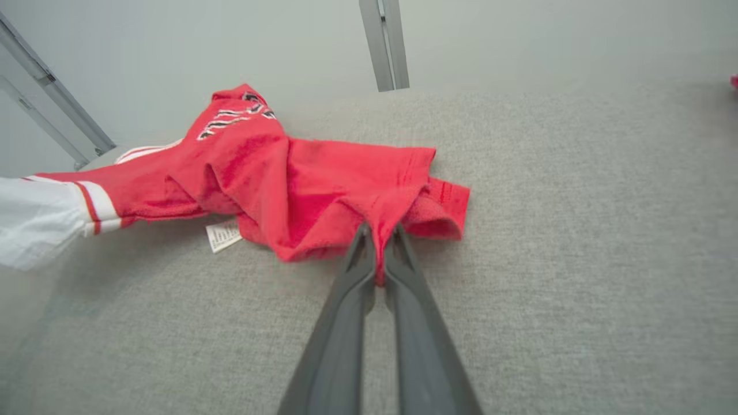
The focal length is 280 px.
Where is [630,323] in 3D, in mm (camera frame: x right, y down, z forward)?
(116, 51, 121)

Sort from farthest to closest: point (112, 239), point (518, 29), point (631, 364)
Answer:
point (518, 29) > point (112, 239) > point (631, 364)

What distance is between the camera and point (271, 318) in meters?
0.16

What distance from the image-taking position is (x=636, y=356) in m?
0.11

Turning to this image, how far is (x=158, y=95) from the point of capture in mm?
802

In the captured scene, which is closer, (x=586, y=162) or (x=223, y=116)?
(x=586, y=162)

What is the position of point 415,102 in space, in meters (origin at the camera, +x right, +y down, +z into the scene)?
(0.052, -0.115, 0.312)

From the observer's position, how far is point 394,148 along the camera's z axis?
21.3cm

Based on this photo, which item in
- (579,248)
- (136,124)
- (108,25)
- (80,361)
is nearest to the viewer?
(579,248)

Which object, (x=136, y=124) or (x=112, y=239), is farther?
(x=136, y=124)

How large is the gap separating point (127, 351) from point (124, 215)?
0.294ft

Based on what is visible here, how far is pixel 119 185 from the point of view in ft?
0.65

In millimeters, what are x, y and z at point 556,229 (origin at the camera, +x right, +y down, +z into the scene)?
(106, 13, 159)

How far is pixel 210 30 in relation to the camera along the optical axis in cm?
64.5

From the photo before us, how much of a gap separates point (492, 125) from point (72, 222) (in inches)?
12.47

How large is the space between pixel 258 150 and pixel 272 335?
125 millimetres

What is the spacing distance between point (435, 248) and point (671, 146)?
0.18 m

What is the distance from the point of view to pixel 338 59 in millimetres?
641

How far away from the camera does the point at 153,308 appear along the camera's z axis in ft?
0.62

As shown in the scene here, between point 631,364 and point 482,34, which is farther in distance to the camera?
point 482,34

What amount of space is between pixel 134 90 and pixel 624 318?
1.12 metres

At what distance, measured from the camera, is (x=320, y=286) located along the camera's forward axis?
168 mm

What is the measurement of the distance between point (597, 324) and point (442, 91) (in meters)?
0.27
